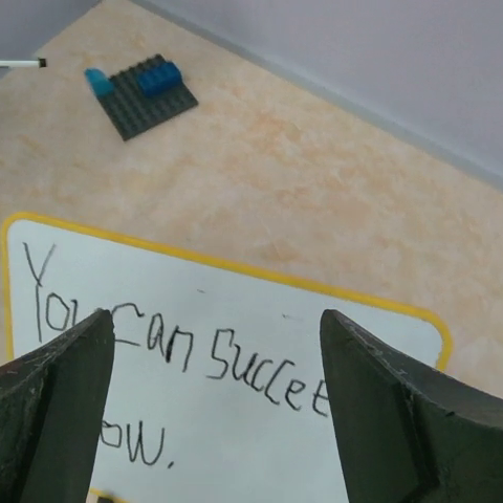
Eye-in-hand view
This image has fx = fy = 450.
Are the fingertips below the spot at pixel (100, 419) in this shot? no
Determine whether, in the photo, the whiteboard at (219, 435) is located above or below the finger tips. below
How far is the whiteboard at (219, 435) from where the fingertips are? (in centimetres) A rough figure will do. 26
